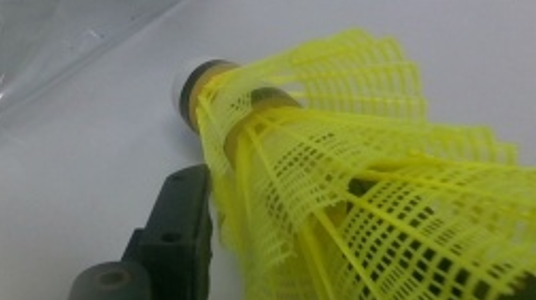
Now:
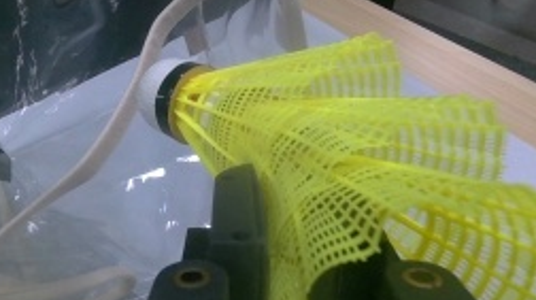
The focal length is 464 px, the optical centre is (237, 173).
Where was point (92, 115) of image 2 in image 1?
out of view
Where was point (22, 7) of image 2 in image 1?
out of view
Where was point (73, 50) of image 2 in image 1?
out of view
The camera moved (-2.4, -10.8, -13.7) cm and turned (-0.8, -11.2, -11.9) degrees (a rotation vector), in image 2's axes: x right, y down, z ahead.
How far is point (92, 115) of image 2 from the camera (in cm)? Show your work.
In image 1: out of view, so can't triangulate
Depth by eye ≈ 46.1 cm
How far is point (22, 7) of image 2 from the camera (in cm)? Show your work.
In image 1: out of view, so can't triangulate
Depth by eye ≈ 32.0 cm
